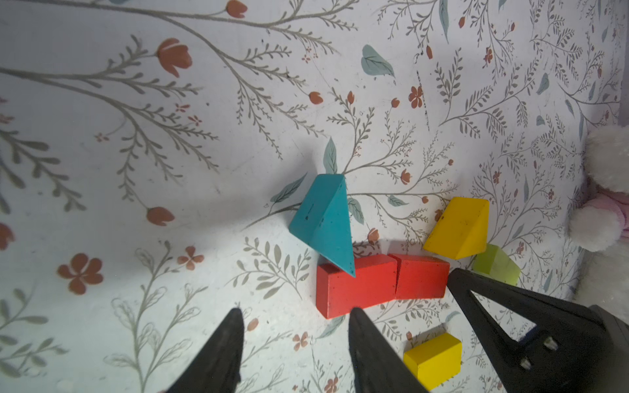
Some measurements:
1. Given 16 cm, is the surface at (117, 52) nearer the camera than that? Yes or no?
yes
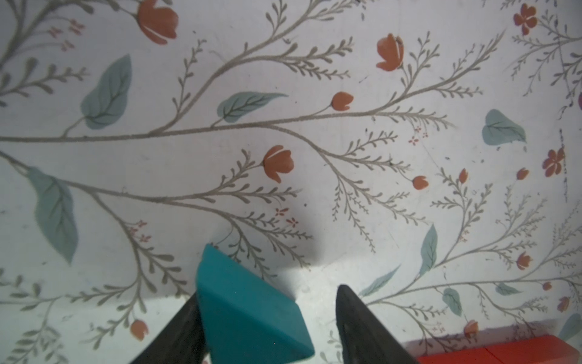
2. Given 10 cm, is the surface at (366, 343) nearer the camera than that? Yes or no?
yes
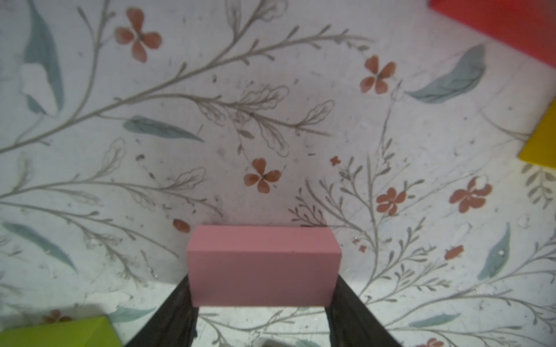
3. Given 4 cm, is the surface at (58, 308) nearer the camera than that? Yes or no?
no
